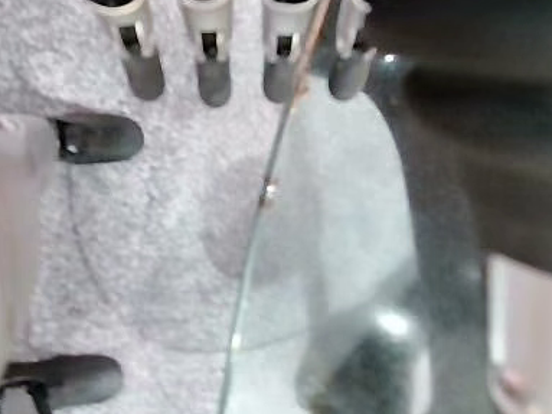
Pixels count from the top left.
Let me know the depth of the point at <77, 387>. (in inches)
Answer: About 23.8 in
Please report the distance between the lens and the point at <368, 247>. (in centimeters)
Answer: About 38.0 cm
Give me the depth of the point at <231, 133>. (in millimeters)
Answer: About 703 mm
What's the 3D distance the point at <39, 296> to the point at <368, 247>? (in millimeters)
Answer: About 472 mm
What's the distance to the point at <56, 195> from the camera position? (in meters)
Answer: About 0.603 m
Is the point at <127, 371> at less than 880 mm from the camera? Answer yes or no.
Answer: Yes
